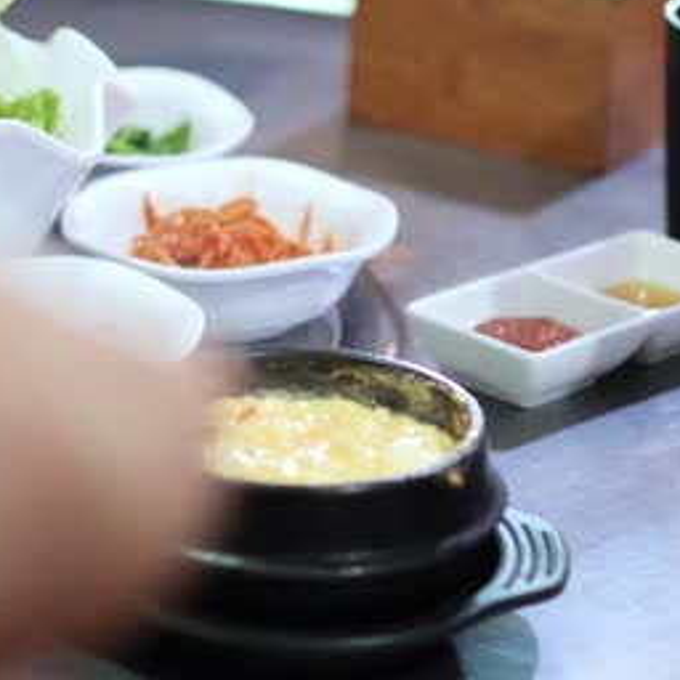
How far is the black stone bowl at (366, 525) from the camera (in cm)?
103.1
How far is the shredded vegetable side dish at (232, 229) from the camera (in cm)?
128.9
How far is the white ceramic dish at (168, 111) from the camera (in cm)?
145.5
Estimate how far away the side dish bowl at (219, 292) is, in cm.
130.9
